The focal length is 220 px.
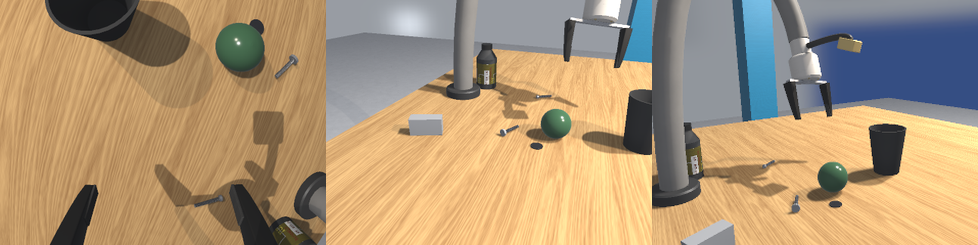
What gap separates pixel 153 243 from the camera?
0.976 ft

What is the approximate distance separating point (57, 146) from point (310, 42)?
390mm

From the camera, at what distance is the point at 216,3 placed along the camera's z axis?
240mm

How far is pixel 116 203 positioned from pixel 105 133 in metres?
0.099

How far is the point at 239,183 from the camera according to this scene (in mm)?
292

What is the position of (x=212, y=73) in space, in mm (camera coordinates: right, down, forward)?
(60, -60, 257)

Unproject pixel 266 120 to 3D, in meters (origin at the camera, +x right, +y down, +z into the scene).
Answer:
(0.143, -0.003, 0.278)

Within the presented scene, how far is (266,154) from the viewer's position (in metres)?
0.288

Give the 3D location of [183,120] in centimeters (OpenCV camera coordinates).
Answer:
(2.5, -0.3, 26.5)

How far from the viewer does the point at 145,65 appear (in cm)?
24.7

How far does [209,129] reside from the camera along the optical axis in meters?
0.271

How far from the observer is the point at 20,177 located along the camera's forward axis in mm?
255

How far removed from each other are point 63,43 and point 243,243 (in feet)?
1.344

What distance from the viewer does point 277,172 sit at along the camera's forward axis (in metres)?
0.297

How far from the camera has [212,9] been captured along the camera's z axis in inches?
9.52
